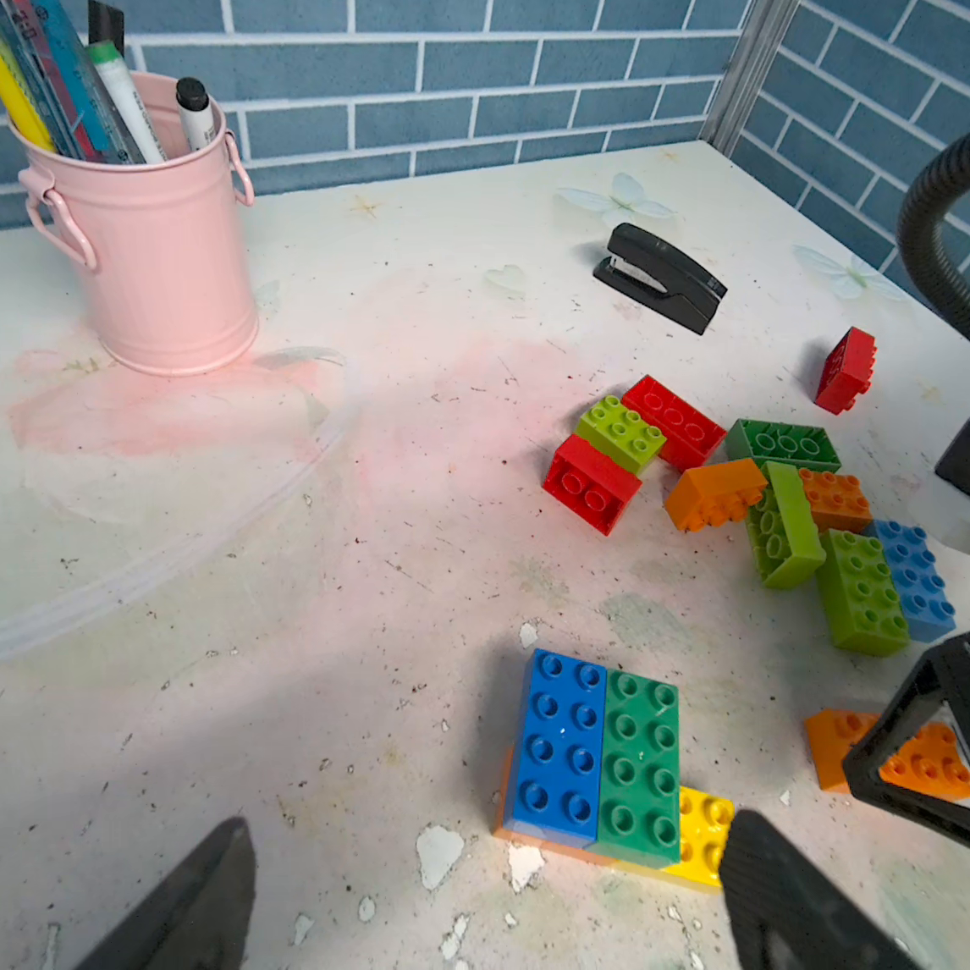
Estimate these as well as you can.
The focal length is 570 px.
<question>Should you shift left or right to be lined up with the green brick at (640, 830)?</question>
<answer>Right.</answer>
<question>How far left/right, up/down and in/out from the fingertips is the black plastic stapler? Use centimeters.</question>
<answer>12 cm to the right / 4 cm up / 42 cm forward.</answer>
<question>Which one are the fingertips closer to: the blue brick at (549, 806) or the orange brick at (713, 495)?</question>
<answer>The blue brick.</answer>
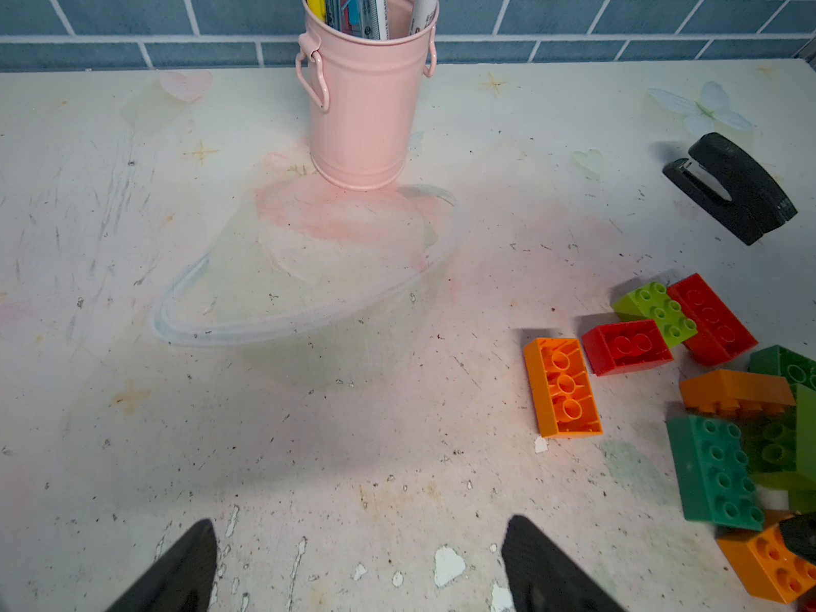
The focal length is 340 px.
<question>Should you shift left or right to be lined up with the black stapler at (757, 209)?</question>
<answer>Right.</answer>
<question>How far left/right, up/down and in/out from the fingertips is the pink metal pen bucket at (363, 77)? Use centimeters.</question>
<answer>0 cm to the right / 12 cm up / 22 cm forward.</answer>
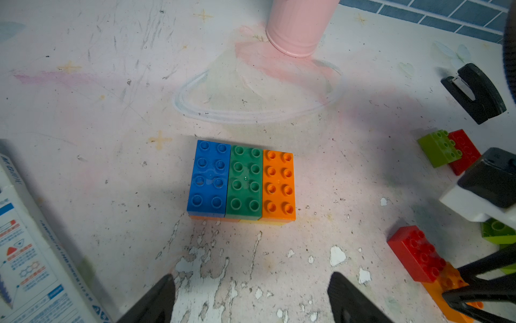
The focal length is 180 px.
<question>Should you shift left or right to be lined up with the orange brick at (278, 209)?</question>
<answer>Right.</answer>
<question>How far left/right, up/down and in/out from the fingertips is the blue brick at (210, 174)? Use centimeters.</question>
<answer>4 cm to the left / 1 cm up / 8 cm forward.</answer>
